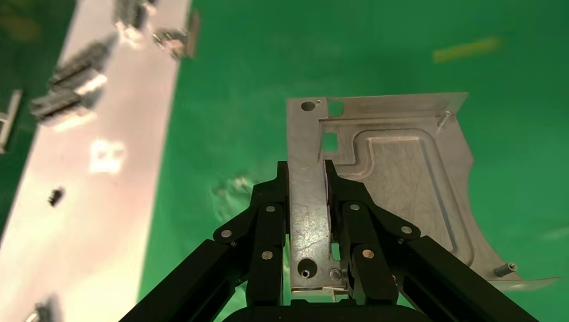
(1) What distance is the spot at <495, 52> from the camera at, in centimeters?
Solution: 28.1
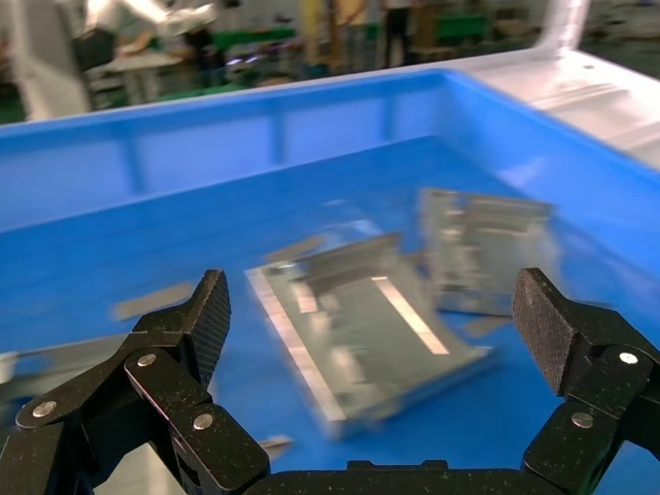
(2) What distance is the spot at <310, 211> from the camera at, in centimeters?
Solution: 34.7
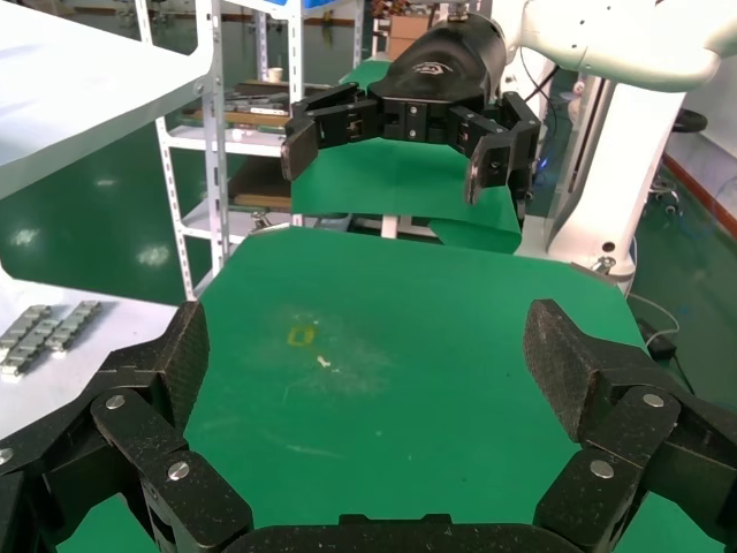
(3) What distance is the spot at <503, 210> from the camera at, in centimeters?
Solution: 144.7
